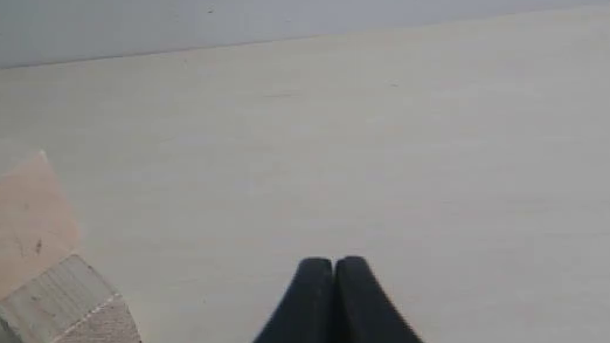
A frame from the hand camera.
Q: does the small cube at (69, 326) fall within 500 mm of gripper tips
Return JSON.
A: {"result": true}
